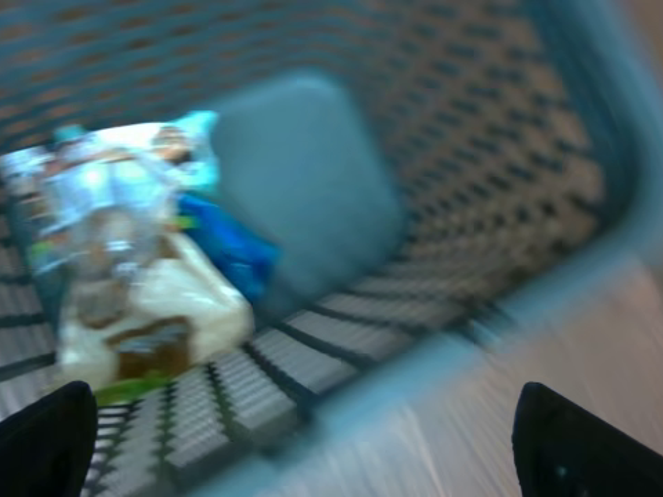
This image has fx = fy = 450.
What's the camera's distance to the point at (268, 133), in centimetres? About 46.8 centimetres.
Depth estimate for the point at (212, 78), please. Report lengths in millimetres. The point at (212, 78) sits about 409 millimetres away.
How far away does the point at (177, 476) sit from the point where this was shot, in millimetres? 181 millimetres or so.
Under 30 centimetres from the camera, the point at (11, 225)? no
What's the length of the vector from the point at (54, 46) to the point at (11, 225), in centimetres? ~16.7 centimetres
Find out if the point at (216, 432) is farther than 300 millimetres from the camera no
